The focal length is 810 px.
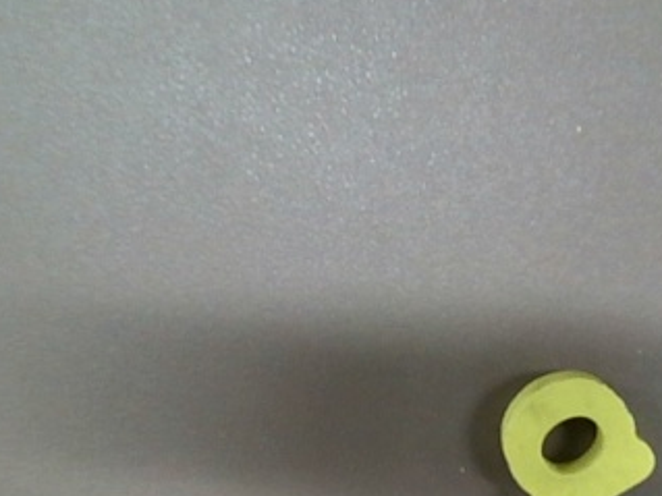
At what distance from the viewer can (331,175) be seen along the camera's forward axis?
0.499 ft

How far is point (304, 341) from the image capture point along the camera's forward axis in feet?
0.501

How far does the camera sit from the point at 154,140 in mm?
155

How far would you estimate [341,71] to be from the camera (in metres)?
0.152

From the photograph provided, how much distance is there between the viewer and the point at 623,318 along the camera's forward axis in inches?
5.77

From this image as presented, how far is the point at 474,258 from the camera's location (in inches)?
5.88

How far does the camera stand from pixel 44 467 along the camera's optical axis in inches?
6.22

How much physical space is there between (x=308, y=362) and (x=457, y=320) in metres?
0.029

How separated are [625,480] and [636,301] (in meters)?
0.034

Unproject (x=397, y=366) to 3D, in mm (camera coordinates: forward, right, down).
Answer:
(151, 13, 22)

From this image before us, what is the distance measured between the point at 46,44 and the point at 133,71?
1.6cm

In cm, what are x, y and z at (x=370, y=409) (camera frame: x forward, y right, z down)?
(15.2, 0.8, 3.1)

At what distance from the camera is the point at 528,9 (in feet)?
0.486

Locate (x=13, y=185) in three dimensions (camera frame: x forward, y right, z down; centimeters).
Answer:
(15.8, -5.8, -1.1)

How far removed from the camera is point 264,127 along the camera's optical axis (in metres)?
0.153

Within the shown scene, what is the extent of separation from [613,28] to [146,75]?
86 mm

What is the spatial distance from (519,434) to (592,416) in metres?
0.014

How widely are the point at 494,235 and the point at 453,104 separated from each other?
0.99 inches
